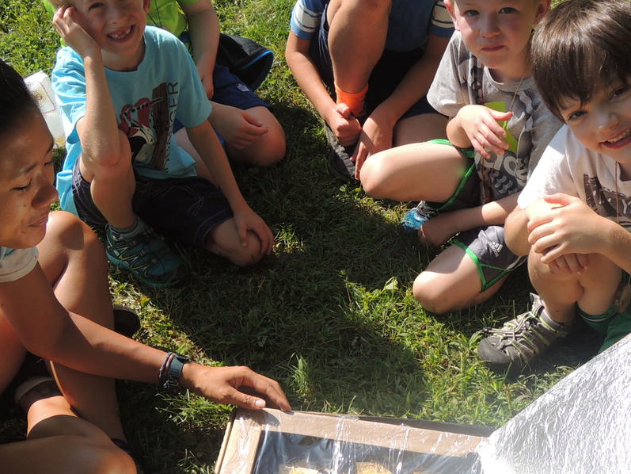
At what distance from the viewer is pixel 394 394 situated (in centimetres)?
273

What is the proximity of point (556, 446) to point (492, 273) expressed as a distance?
97 cm

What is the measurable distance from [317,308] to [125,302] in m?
0.70

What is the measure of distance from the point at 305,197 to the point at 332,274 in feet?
1.49

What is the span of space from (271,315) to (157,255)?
1.57 ft

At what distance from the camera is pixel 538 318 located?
108 inches

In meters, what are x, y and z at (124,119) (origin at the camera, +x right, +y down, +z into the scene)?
(-0.67, -0.41, 3.04)

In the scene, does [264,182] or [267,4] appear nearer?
[264,182]

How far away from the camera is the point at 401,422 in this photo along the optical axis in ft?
7.80

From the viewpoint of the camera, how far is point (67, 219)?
8.84 feet

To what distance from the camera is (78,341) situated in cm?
243

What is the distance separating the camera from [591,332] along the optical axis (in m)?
2.83

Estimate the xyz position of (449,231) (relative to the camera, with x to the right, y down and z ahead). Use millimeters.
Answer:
(485, -20, 3111)

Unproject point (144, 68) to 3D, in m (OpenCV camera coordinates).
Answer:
(-0.60, -0.59, 3.02)

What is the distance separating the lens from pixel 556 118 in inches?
108

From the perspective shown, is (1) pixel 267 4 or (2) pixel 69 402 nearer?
(2) pixel 69 402

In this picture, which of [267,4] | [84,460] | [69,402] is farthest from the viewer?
[267,4]

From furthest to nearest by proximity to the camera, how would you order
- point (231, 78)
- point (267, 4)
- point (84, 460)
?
point (267, 4)
point (231, 78)
point (84, 460)

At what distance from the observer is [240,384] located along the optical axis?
96.9 inches

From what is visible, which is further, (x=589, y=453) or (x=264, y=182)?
(x=264, y=182)

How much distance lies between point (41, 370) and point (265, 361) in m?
0.72

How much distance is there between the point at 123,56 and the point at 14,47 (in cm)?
156

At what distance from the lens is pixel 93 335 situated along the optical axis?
8.07ft
